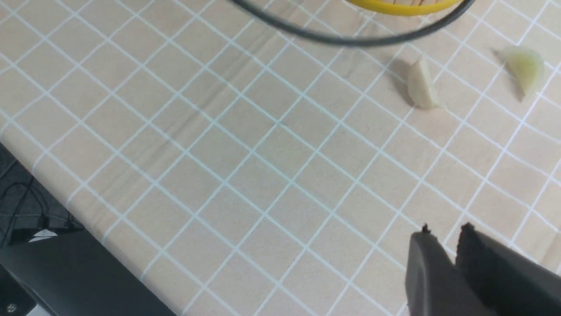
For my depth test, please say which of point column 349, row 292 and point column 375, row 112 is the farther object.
Point column 375, row 112 is the farther one.
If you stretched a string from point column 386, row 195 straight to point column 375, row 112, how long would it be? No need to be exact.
approx 9 centimetres
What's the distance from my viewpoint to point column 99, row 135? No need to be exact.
Estimated at 38 centimetres.
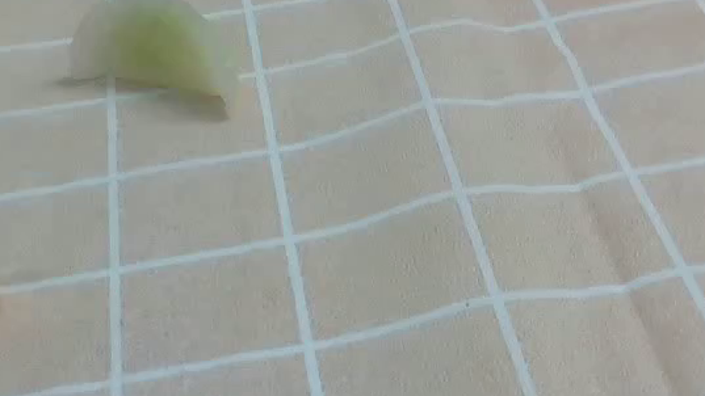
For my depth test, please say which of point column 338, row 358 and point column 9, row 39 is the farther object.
Point column 9, row 39 is the farther one.
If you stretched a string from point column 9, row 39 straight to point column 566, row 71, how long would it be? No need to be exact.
approx 19 centimetres
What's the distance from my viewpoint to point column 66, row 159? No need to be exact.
Estimated at 36 centimetres.
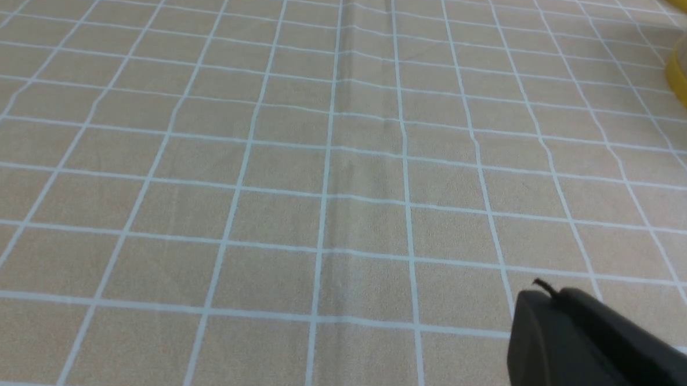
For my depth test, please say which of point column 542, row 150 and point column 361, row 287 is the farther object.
Point column 542, row 150 is the farther one.
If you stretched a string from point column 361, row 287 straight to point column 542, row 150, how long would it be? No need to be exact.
approx 18 centimetres
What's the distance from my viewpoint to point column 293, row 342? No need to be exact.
Estimated at 22 centimetres.
